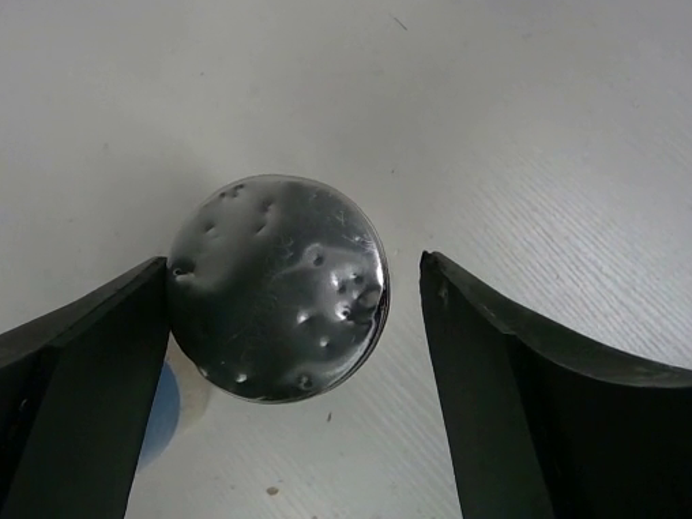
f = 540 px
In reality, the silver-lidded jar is 55 mm wide.
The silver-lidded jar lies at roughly 132 mm from the camera.
